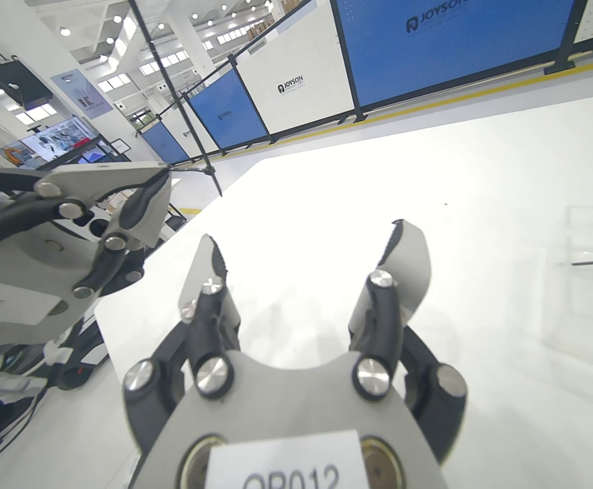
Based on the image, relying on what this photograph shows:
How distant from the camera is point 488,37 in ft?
4.765

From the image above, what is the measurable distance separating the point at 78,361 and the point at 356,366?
193.6 cm

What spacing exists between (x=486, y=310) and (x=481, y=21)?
223.9cm

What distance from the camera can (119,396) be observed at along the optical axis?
1.068m

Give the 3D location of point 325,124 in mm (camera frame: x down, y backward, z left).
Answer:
(-1329, -2542, -315)

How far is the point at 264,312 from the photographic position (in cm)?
24.7

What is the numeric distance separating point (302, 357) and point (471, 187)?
0.899 ft

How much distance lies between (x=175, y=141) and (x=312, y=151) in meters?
4.270

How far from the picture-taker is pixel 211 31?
4.566 m

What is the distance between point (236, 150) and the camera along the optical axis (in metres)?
3.514

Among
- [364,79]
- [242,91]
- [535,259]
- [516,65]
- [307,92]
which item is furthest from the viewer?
[242,91]

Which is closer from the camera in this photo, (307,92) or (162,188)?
(162,188)

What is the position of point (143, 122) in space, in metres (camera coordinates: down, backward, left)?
(-2.393, -4.439, 3.372)

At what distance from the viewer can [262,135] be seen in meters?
3.065

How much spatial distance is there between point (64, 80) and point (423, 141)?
184.98 inches

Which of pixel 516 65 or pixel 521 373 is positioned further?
pixel 516 65

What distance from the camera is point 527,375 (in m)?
0.130

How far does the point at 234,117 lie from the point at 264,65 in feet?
3.039

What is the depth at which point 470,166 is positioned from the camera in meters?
0.278

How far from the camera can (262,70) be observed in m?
2.412

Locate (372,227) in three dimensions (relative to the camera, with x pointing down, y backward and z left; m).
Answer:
(-0.008, -0.276, -0.096)

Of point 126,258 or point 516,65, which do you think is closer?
point 126,258

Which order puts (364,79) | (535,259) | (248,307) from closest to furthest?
(535,259), (248,307), (364,79)
